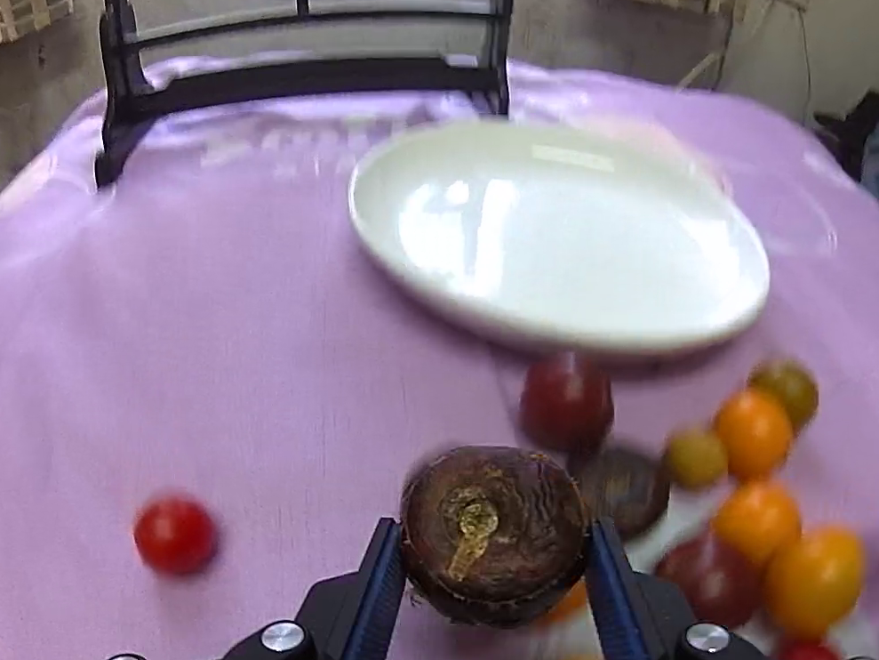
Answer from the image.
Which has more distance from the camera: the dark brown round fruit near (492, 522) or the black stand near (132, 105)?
The black stand

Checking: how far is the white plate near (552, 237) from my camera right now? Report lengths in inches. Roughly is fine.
13 in

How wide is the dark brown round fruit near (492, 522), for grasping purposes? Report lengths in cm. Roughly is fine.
4 cm

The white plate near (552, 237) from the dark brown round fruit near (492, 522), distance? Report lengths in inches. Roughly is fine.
10 in

